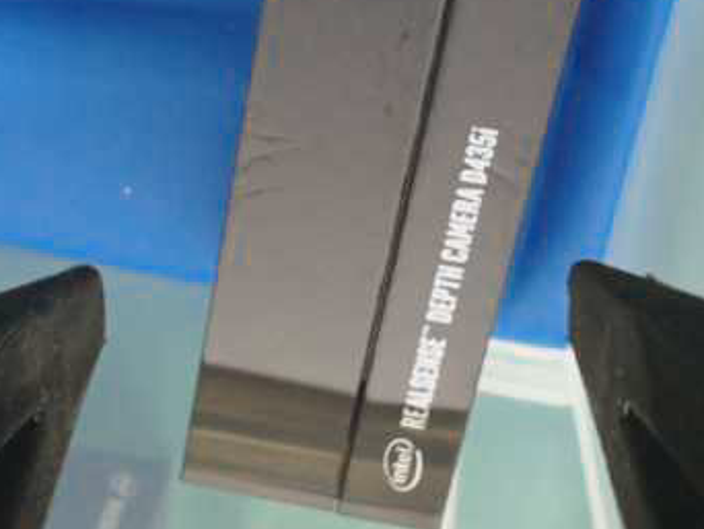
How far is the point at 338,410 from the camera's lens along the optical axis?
0.840 feet

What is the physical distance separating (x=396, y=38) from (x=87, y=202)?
0.139 metres

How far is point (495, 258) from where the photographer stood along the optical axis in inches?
9.49

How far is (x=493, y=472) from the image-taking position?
1.285 ft

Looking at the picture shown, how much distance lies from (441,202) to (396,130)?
1.6cm

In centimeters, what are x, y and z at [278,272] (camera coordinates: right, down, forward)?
(-1.3, 0.2, 24.5)

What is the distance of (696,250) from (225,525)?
18.2 centimetres

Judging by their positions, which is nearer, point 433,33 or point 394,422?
point 433,33

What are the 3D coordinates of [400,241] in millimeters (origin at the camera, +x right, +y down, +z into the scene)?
(9, -4, 241)

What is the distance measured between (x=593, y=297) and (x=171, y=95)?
19.5cm

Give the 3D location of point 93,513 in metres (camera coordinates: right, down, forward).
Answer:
(-0.076, 0.073, 0.395)

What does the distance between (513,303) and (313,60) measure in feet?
0.421

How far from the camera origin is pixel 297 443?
10.23 inches

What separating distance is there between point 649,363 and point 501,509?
0.891 feet

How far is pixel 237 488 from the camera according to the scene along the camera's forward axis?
264 millimetres

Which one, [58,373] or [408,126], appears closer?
[58,373]

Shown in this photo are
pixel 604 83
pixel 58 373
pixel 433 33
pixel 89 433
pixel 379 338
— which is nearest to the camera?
pixel 58 373

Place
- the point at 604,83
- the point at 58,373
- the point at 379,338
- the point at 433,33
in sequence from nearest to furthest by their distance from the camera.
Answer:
the point at 58,373 < the point at 433,33 < the point at 379,338 < the point at 604,83

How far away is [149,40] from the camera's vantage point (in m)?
0.323

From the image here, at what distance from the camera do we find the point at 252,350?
252 mm

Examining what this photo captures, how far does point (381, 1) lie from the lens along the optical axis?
0.737 feet

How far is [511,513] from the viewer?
397 mm

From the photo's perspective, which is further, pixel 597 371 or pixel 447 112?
pixel 447 112
